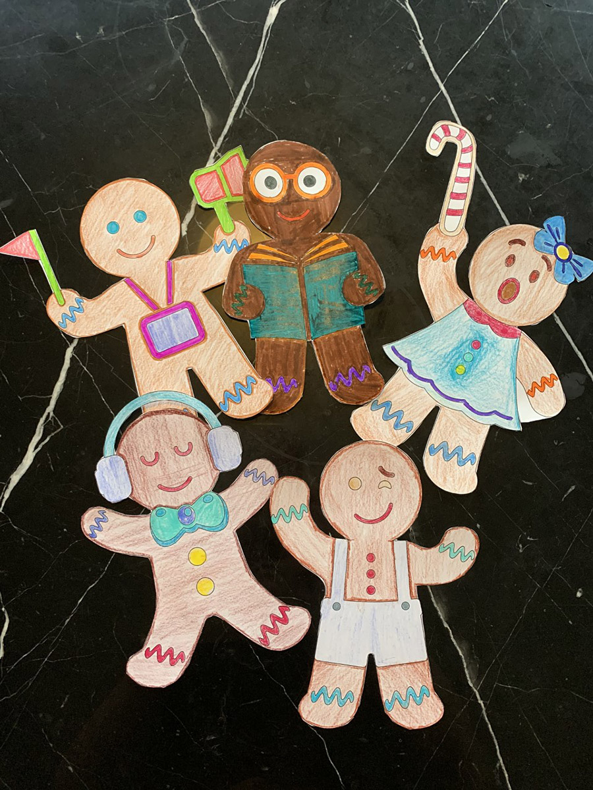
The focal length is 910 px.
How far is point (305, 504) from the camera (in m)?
0.705
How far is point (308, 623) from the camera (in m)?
0.698
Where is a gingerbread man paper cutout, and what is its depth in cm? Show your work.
Location: (188, 534)
Opposite edges: (153, 394), (186, 667)
Apparent size = √((186 - 153)² + (667 - 394)²) = 275 px
Real size ≈ 21.0 cm
Depth = focal length · real size / apparent size = 910 · 21.0 / 275 = 69.5 cm
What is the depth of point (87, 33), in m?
0.724
